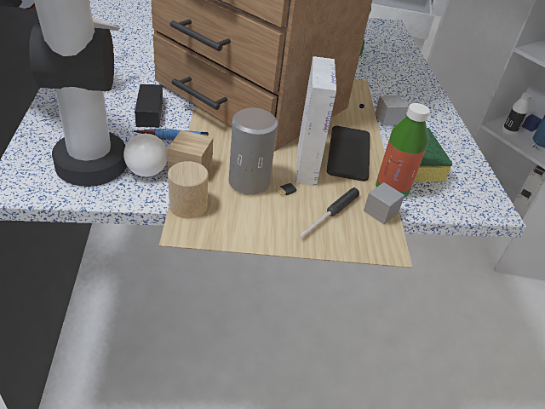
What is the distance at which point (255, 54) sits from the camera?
0.81m

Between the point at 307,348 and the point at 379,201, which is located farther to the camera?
the point at 307,348

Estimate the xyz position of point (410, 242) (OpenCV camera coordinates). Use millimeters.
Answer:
(485, 133, 1799)

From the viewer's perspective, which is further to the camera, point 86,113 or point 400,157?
point 400,157

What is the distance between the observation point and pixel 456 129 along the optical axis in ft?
3.34

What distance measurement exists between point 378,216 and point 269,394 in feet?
2.41

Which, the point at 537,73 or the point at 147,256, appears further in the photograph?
the point at 537,73

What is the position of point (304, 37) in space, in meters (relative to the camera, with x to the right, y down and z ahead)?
(0.049, -0.256, 0.788)

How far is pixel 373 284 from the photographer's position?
1.64 m

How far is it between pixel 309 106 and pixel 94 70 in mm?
296

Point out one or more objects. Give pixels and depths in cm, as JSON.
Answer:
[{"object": "box", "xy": [316, 119], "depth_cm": 75.4}, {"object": "bottle", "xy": [405, 150], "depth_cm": 77.2}, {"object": "screwdriver", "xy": [335, 208], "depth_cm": 77.8}, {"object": "block", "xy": [383, 203], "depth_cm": 76.5}]

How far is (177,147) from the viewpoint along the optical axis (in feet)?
2.57

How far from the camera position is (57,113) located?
91.6cm

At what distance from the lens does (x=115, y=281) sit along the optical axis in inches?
60.59

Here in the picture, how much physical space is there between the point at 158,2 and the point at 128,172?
31.7 centimetres

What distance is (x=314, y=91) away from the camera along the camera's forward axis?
724mm

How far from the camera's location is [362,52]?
121.8 centimetres

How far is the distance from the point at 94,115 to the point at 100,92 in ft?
0.11
